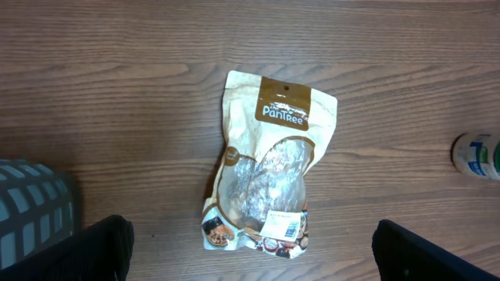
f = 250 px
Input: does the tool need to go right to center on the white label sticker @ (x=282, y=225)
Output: Yes.
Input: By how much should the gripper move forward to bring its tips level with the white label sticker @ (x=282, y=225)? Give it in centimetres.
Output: 16.3 centimetres.
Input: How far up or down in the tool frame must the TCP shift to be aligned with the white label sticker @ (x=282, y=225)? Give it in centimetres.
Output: Down by 15.8 centimetres.
